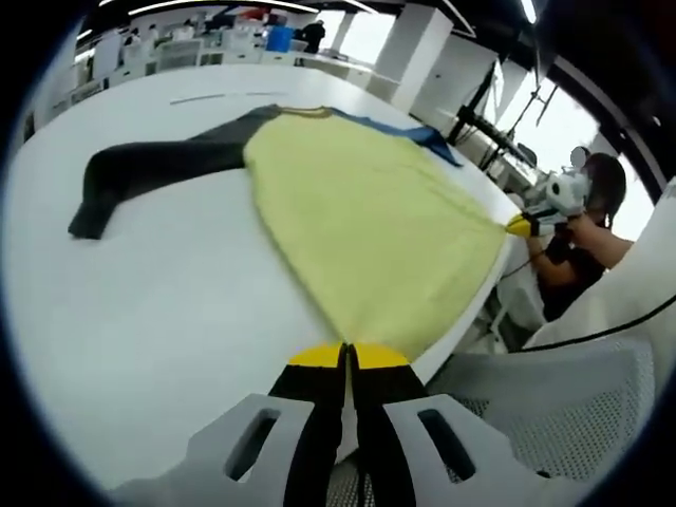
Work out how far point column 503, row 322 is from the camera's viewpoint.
0.74 meters

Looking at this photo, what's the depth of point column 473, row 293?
0.20 meters

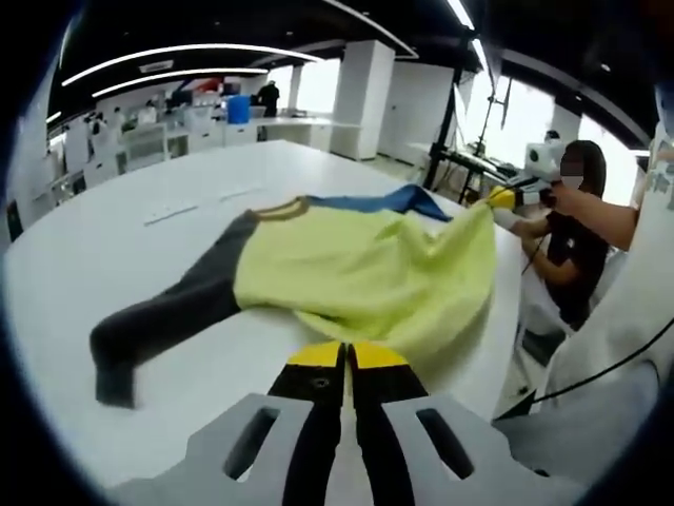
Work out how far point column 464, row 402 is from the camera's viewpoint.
0.15 meters

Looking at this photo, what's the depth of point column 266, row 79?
4.66 meters

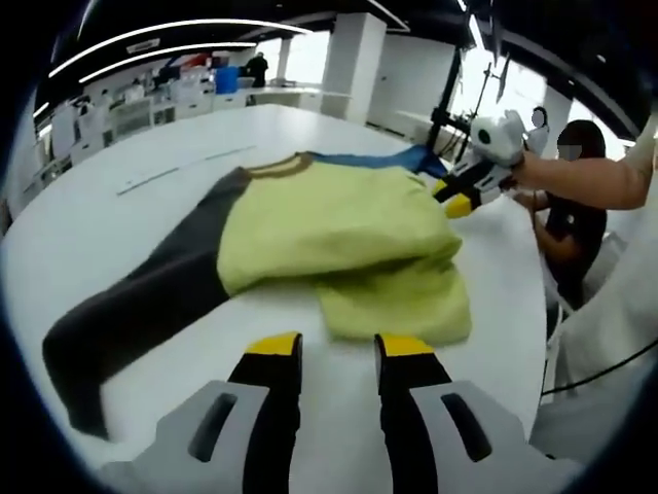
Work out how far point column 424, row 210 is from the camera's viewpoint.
0.17 meters

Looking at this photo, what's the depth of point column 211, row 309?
0.13 meters

